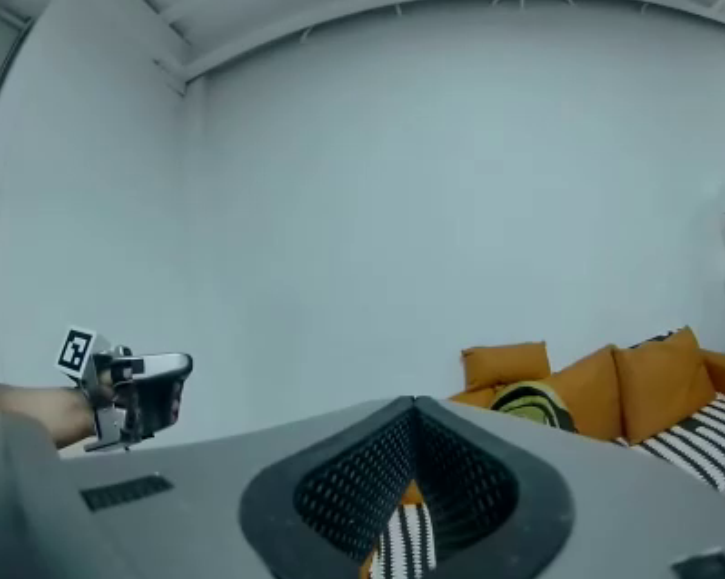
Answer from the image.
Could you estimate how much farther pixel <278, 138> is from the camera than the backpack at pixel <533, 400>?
around 60.6cm
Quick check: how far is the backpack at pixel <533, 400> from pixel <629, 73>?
around 181.8cm
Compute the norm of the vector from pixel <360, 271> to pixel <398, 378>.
around 48.2cm
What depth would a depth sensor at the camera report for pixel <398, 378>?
around 112.6cm
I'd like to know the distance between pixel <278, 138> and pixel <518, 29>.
around 144.5cm
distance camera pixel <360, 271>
around 117.8cm
